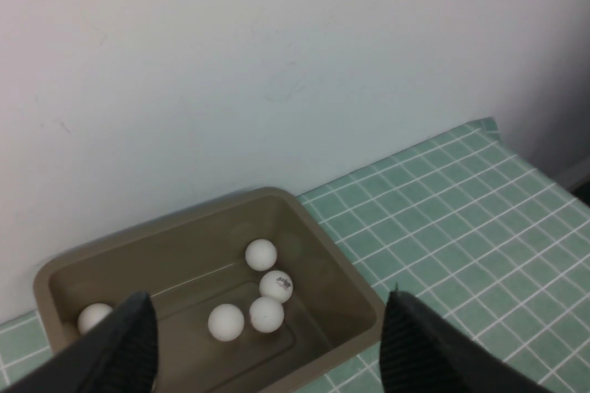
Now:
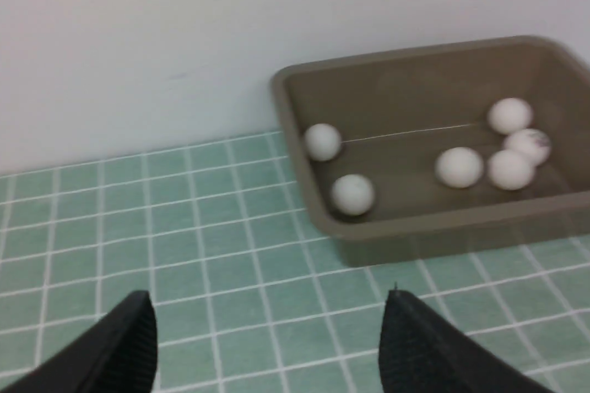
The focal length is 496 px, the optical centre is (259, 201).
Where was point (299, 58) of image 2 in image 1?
[61, 243]
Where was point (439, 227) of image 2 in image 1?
out of view
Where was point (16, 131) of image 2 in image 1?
out of view
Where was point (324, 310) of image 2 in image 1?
out of view
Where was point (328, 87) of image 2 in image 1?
[96, 269]
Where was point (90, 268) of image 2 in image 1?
out of view
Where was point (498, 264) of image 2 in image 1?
out of view
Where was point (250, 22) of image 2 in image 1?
out of view
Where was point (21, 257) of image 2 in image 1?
out of view
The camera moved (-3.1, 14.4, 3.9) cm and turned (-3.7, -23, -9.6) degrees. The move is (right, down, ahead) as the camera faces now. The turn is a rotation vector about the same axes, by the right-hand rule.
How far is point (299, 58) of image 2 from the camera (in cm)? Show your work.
Same point in image 1: (61, 243)
Lens distortion: small
Corrected for the turn = (61, 243) rotated by (3.7, 23, 9.6) degrees = (268, 194)
Shift in y = 194 - 58 = 136 px
Pixels from centre = 194 - 201 = -7 px
Depth = (focal length * move down - pixels from centre * move ahead) / shift = (496 * 14.4 - (-7) * 3.9) / 136 = (7142.4 - (-27.3)) / 136 = 7169.7 / 136 = 52.7 cm
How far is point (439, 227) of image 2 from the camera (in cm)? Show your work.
Same point in image 1: out of view, so can't triangulate
Estimated depth: about 37.0 cm
